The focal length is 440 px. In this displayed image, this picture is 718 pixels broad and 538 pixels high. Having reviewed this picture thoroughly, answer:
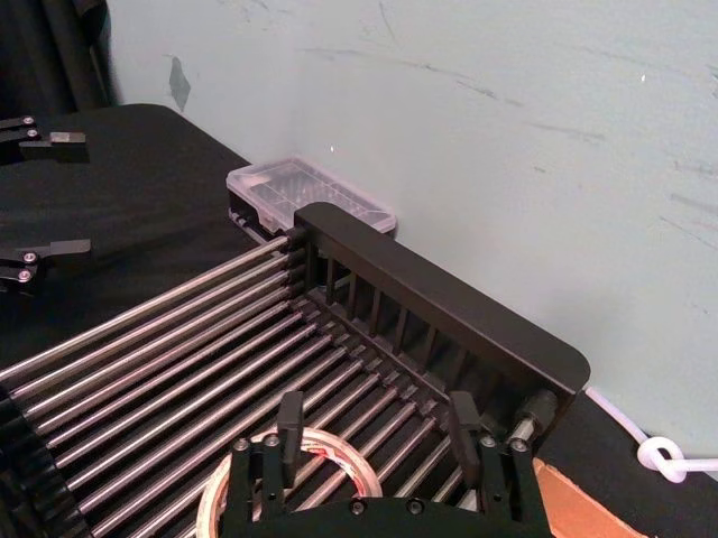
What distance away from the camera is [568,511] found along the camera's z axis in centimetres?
23.8

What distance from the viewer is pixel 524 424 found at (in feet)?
0.690

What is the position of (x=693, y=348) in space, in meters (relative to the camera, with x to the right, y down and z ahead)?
(0.198, 0.043, 0.261)

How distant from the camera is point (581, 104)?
25.2 cm

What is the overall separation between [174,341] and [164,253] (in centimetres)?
15.6

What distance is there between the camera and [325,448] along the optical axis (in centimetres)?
25.1

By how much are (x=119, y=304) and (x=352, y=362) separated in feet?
0.646

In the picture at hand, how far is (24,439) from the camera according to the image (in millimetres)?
228

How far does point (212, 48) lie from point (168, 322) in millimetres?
405

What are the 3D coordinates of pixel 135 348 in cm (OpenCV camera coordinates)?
(-13.8, 4.4, 26.7)

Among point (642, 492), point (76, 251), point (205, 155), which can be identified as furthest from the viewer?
point (205, 155)

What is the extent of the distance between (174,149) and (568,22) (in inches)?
19.31

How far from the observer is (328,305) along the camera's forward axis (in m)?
0.344

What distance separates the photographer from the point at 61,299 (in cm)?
35.4

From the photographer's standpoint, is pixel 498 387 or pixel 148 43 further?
pixel 148 43

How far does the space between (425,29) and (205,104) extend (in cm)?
39.4

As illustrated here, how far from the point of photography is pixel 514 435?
0.205m

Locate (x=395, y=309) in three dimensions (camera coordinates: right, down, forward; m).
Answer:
(0.026, 0.026, 0.340)

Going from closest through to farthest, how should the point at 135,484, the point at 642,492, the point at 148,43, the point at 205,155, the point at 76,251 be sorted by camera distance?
the point at 76,251 → the point at 135,484 → the point at 642,492 → the point at 205,155 → the point at 148,43

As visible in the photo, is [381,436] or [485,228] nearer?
[381,436]

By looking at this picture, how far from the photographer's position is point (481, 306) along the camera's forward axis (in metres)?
0.259

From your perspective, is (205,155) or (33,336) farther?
(205,155)

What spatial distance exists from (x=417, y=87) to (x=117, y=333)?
0.265 metres
